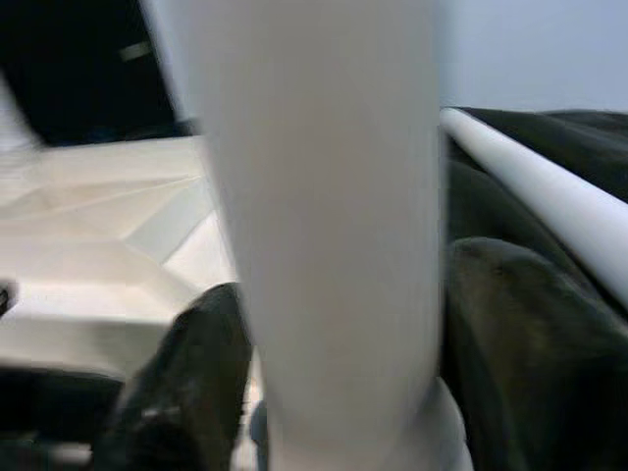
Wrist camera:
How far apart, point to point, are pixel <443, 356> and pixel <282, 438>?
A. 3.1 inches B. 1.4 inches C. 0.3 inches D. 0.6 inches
B
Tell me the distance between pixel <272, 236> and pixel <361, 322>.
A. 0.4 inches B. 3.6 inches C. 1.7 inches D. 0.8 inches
D
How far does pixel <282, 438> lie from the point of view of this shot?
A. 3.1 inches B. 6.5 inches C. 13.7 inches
A
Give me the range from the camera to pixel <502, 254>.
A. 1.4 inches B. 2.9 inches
B
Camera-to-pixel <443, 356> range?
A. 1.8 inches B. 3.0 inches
B
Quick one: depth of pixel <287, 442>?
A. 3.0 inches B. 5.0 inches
A
